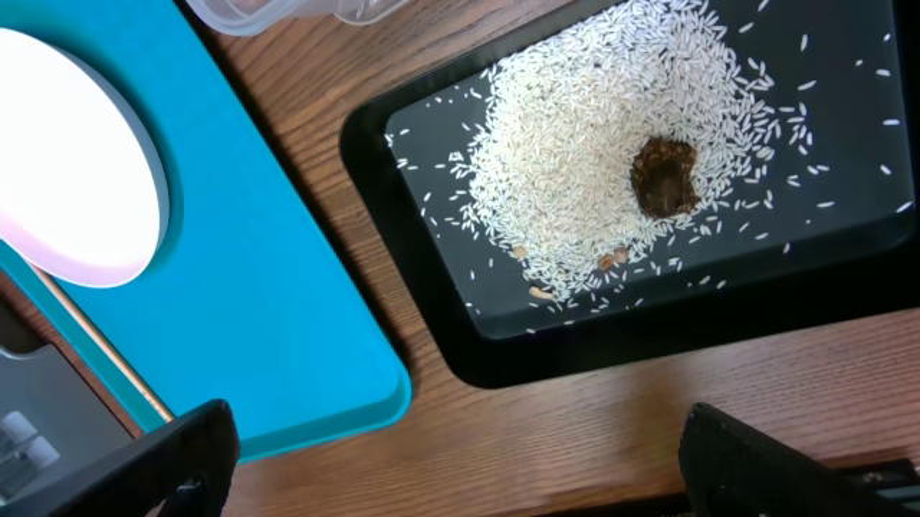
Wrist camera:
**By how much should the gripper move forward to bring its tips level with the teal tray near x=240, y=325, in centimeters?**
25.0 cm more.

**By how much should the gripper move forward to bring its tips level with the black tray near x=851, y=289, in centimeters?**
14.5 cm more.

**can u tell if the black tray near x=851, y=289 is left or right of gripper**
Hmm, right.

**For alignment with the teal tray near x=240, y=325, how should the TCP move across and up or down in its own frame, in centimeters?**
To center the teal tray near x=240, y=325 on the tool axis, the gripper moves 17.8 cm to the left and 13.8 cm down.

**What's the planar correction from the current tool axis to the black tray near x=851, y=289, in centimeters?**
You'd move 20.9 cm to the right and 4.6 cm down.

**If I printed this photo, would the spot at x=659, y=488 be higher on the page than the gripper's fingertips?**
No.

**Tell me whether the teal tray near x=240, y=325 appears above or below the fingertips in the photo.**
In the photo, the teal tray near x=240, y=325 is above the fingertips.

